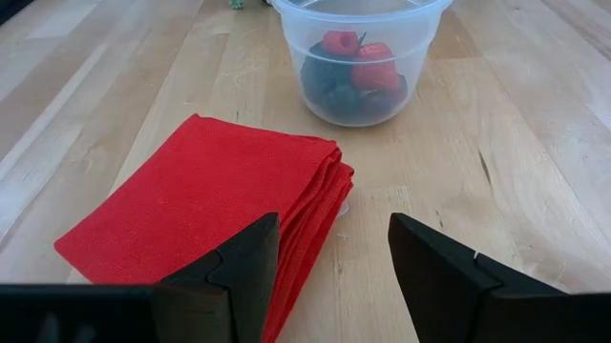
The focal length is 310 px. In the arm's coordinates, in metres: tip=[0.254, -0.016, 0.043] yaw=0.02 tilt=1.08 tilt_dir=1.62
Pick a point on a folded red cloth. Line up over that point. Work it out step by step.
Folded red cloth: pixel (206, 211)
Spot straight below the gripper: (335, 288)
Error right in the image ≈ -0.060 m
Error up in the image ≈ 0.025 m
Image right, in the arm's axes = (cos(yaw), sin(yaw)) = (cos(0.02), sin(0.02)) = (1.000, 0.020)
Image up, in the arm's axes = (-sin(yaw), cos(yaw)) = (-0.020, 1.000)
Move = error right × image right + error up × image up = -0.060 × (1.000, 0.020) + 0.025 × (-0.020, 1.000) = (-0.060, 0.024) m
Target = tip + move = (0.254, -0.016) + (-0.060, 0.024) = (0.194, 0.008) m
Distance to move = √((-0.060)² + 0.024²) = 0.065 m
Lined up before moving (within 0.02 m)? 0.065 ≥ 0.02, so no
